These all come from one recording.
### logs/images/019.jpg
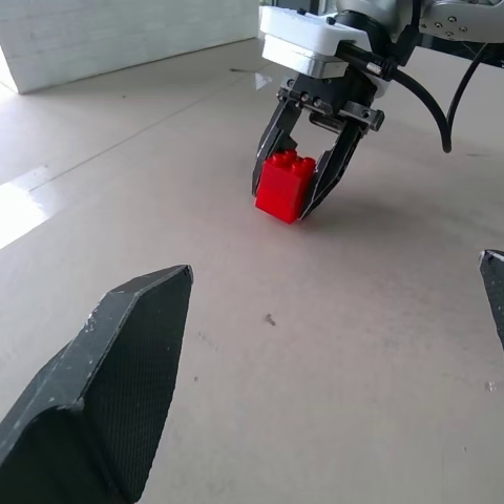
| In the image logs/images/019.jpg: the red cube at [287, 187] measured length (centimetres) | 4.9 |
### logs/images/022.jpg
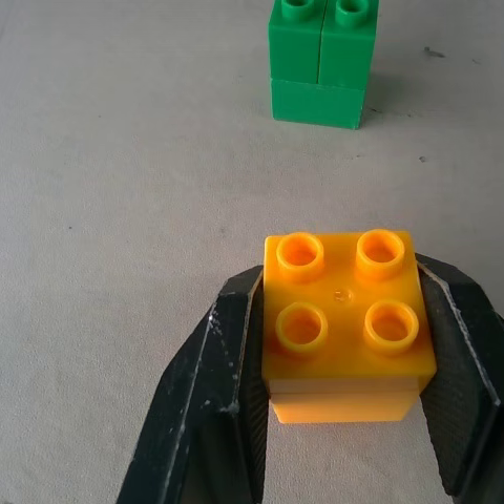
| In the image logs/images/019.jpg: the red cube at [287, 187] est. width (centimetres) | 3.4 |
